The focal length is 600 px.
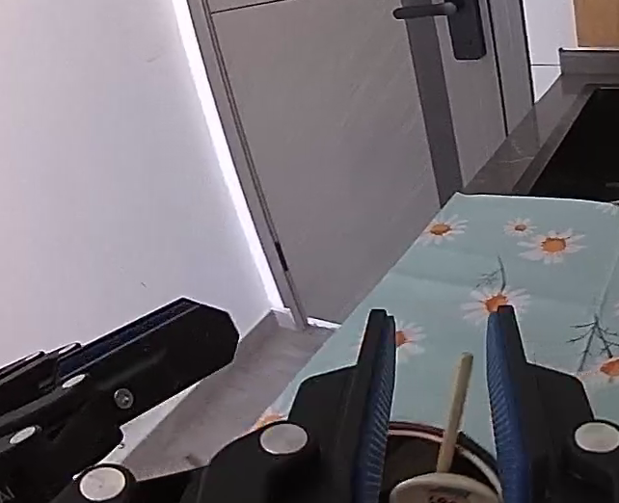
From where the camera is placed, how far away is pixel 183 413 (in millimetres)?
1790

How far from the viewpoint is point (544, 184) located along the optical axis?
0.699 metres

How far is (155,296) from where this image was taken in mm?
1658

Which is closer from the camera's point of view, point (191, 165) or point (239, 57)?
point (239, 57)

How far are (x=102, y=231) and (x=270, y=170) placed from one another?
50.9cm

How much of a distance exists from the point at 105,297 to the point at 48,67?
60.4 centimetres

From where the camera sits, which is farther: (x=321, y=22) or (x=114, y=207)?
(x=114, y=207)

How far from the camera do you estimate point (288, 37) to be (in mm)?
1382

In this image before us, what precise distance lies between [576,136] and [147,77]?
114.3 cm

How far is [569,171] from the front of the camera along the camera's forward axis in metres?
0.765

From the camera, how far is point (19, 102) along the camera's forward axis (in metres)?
1.265

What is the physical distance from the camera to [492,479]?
195 mm

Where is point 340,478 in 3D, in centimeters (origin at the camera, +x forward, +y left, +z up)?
(8.1, -0.3, -3.2)

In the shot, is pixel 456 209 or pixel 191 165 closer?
pixel 456 209

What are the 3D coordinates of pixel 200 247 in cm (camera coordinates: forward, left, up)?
(175.4, 32.8, 0.9)

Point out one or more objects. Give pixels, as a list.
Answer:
- pale stick (455, 410)

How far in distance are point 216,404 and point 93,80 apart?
100.7 cm

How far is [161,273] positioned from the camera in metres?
1.665
